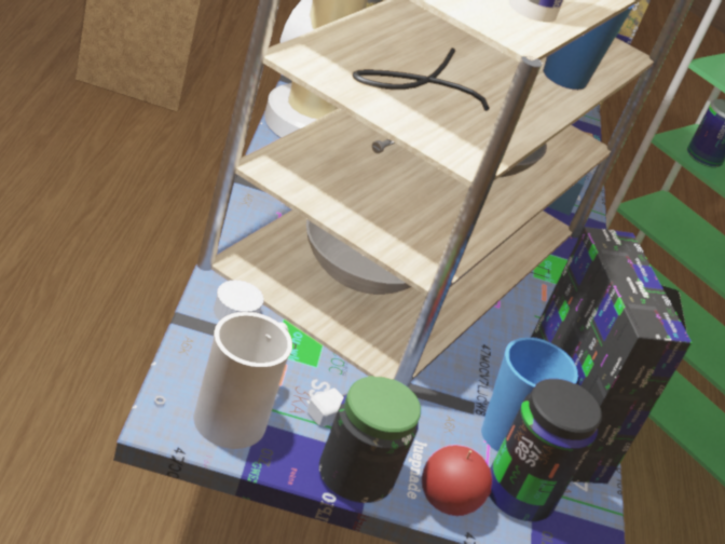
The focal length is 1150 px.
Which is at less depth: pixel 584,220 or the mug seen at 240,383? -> The mug seen at 240,383.
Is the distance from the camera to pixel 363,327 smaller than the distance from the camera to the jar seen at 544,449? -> No.
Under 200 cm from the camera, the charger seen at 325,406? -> Yes.
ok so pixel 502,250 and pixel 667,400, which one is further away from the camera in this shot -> Pixel 667,400.
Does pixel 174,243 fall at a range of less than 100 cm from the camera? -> No.
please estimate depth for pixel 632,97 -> Around 144 cm.
